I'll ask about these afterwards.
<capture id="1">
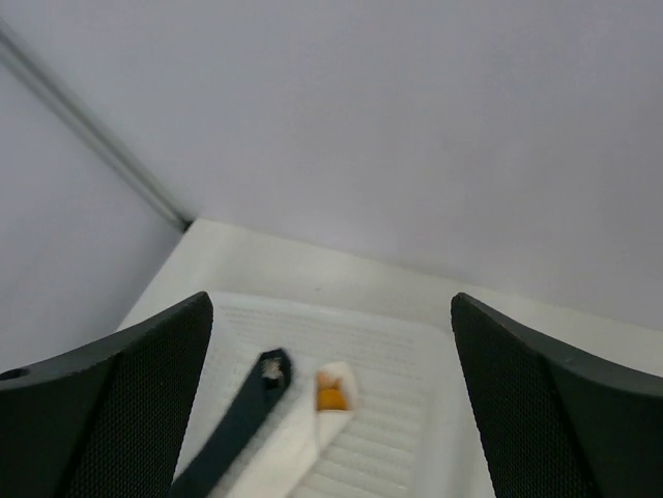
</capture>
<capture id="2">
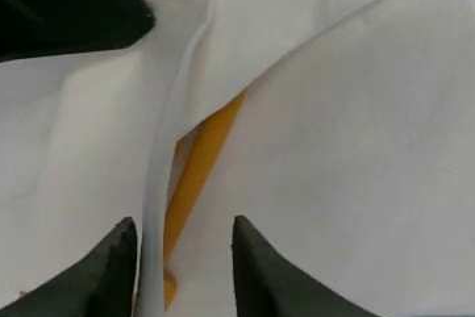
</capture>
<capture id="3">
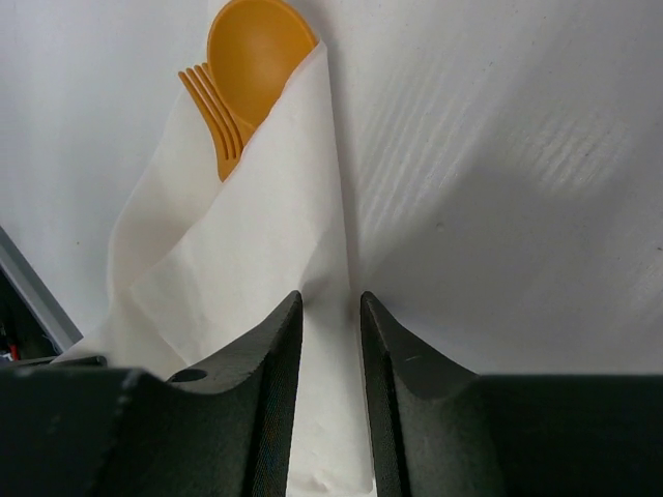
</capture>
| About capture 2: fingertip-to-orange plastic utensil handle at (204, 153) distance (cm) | 3 |
